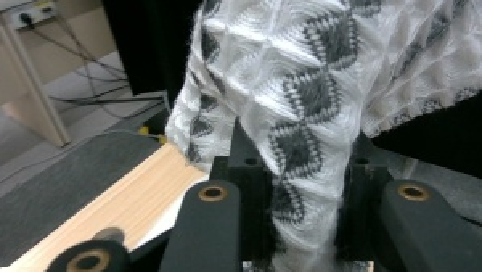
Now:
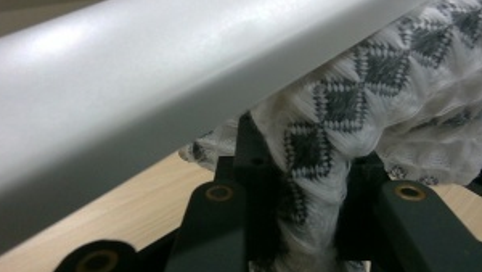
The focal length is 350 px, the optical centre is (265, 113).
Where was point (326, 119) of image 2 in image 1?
moved
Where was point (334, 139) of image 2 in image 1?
moved
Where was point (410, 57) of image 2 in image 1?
moved
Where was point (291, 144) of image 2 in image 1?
moved
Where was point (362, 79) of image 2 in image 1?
moved
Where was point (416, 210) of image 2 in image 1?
on the gripper
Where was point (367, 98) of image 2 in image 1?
moved
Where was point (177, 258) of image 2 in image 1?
on the gripper
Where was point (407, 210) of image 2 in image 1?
on the gripper
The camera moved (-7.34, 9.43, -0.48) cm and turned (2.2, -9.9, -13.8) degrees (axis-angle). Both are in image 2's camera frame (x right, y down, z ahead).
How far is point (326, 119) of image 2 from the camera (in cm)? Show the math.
In image 1: it moved, so can't triangulate
Estimated depth ≈ 7.3 cm
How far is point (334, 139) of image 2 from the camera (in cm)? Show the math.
In image 1: it moved, so can't triangulate
Estimated depth ≈ 7.4 cm
